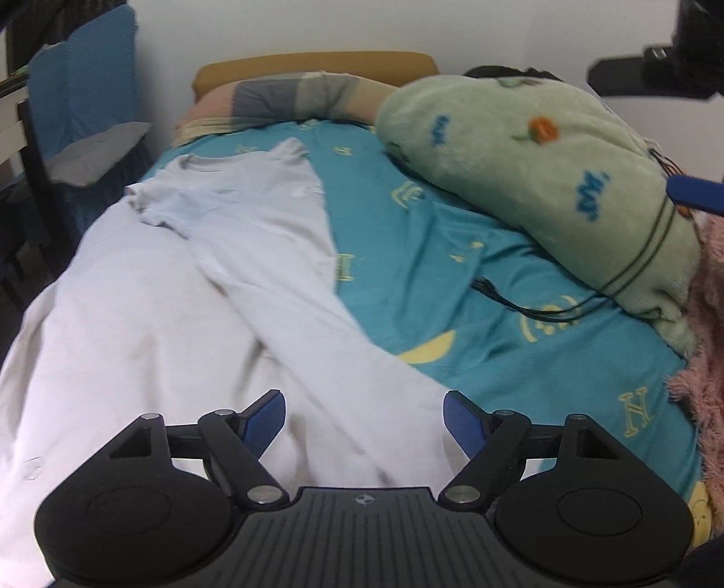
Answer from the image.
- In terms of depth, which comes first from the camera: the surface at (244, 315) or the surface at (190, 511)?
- The surface at (190, 511).
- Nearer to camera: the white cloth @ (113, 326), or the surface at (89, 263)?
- That would be the white cloth @ (113, 326).
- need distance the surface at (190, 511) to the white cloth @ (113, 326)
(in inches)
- 12.5 inches
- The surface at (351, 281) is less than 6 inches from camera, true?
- no
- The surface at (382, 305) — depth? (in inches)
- 12.7 inches from the camera.
